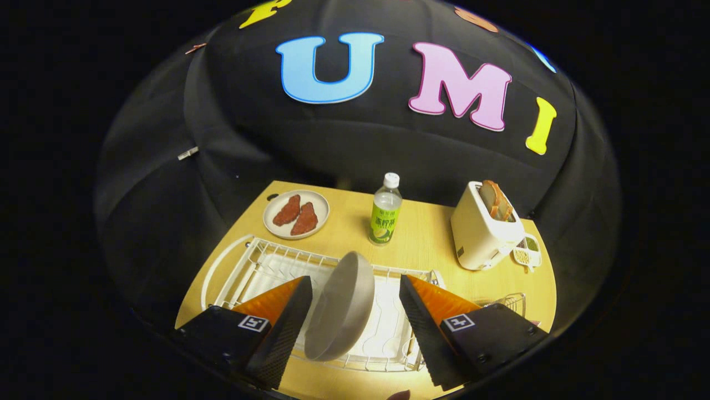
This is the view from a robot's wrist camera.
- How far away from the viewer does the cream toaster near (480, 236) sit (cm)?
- That's 32.3 centimeters.
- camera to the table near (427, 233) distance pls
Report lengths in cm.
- Depth: 46.5 centimeters.
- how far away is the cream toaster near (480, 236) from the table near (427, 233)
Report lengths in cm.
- approx 16.0 centimeters
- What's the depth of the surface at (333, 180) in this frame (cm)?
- Maybe 65.3 centimeters.
